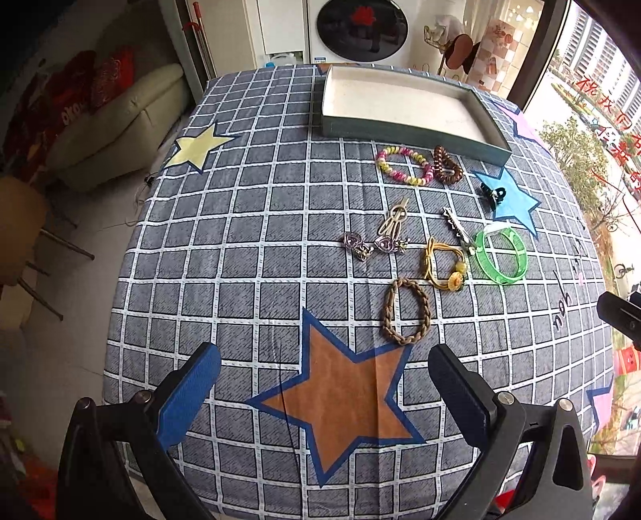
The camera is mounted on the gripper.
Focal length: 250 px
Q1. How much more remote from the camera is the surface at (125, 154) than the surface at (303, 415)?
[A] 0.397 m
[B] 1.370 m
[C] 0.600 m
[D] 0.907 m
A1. [C]

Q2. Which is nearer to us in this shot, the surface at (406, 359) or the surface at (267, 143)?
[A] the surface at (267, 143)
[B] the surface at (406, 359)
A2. [B]

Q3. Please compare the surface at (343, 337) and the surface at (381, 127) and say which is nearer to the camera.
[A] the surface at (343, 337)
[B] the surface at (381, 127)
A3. [A]

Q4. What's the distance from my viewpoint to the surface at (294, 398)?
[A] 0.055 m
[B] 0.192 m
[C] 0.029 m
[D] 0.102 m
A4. [B]

